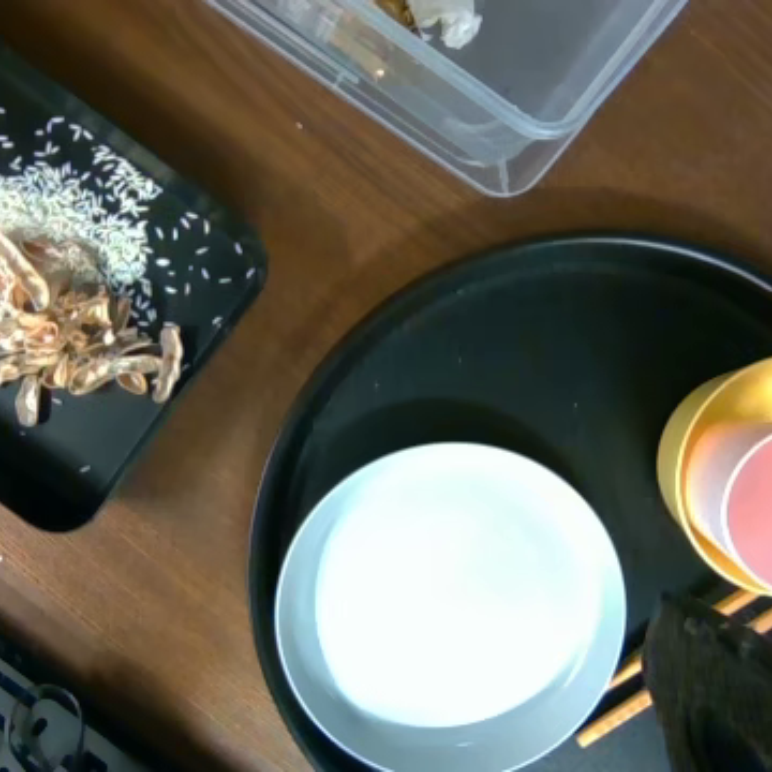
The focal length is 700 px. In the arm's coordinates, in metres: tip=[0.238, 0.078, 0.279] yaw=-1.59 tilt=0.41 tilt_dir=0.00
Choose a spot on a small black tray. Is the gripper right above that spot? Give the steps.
Small black tray: at (535, 354)
Going straight down, the gripper lands at: (318, 424)
Offset right in the picture ≈ 0.118 m
Offset up in the picture ≈ 0.039 m
Picture right, in the arm's axes = (cos(yaw), sin(yaw)) = (cos(-1.59), sin(-1.59)) = (-0.019, -1.000)
Picture up, in the arm's axes = (-sin(yaw), cos(yaw)) = (1.000, -0.019)
Move = offset right × picture right + offset up × picture up = 0.118 × (-0.019, -1.000) + 0.039 × (1.000, -0.019) = (0.037, -0.119) m
Goal = tip + move = (0.238, 0.078) + (0.037, -0.119) = (0.275, -0.041) m
Length of the move = √(0.037² + (-0.119)²) = 0.125 m
Lined up (within 0.02 m)? 0.125 ≥ 0.02, so no
